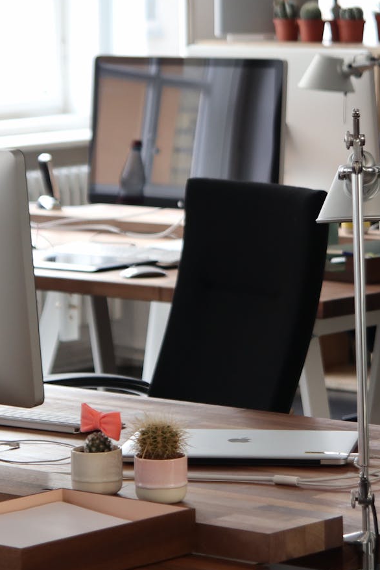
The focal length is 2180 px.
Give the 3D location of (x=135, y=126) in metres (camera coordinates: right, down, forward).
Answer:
(-0.15, -0.45, 6.16)

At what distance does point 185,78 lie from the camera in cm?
594

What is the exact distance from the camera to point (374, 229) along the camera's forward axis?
20.4ft

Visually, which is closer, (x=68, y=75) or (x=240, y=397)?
(x=240, y=397)

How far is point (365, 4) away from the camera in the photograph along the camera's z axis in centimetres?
1069

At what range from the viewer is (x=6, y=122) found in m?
8.78

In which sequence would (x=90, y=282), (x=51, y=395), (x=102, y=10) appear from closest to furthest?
(x=51, y=395)
(x=90, y=282)
(x=102, y=10)

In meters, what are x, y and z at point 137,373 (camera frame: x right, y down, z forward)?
(-0.21, 0.35, 8.58)

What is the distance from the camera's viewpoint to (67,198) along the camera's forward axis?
8.44 metres

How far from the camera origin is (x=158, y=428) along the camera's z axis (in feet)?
8.75

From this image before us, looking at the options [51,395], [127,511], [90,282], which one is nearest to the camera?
[127,511]

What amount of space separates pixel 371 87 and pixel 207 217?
173 cm

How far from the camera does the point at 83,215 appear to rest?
6.86 meters

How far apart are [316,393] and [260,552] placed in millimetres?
2607

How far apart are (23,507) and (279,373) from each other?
141cm

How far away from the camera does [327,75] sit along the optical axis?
5.65 metres

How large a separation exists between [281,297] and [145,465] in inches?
56.6

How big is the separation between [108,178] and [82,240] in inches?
8.1

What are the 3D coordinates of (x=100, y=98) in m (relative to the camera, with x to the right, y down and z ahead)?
(-0.26, -0.54, 6.26)

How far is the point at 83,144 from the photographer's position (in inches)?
348

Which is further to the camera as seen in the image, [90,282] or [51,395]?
[90,282]

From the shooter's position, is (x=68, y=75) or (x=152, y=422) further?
(x=68, y=75)

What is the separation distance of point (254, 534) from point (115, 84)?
3.90m
